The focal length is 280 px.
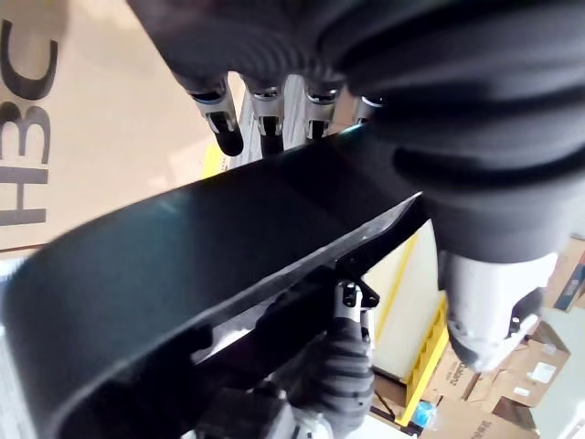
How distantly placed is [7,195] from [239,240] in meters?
0.270

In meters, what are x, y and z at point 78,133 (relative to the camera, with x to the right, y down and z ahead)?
(-0.196, -0.093, 0.255)

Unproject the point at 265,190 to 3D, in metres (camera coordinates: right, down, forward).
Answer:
(-0.010, -0.014, 0.086)

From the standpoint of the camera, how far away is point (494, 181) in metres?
0.071

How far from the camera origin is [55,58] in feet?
0.720

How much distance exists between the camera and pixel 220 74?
88 millimetres

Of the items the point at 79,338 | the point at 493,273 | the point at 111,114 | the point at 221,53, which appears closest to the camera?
the point at 79,338

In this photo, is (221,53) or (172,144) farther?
(172,144)

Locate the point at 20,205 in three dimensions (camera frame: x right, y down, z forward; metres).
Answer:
(-0.231, -0.026, 0.237)

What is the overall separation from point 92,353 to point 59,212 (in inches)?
11.17

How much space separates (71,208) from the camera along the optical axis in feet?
0.891

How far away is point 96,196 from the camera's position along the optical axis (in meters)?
0.291

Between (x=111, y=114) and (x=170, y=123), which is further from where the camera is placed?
(x=170, y=123)

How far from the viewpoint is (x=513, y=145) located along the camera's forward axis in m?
0.060

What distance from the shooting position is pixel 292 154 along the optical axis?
0.326 ft

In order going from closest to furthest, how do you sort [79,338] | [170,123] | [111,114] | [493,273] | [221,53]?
[79,338]
[221,53]
[493,273]
[111,114]
[170,123]

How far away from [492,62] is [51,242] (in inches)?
3.74

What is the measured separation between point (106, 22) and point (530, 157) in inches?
12.88

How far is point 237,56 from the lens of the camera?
73mm

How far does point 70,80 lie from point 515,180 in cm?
31.5

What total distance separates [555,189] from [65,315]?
0.108m

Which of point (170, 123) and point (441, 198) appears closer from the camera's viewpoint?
point (441, 198)

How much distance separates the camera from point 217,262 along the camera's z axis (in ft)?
0.213
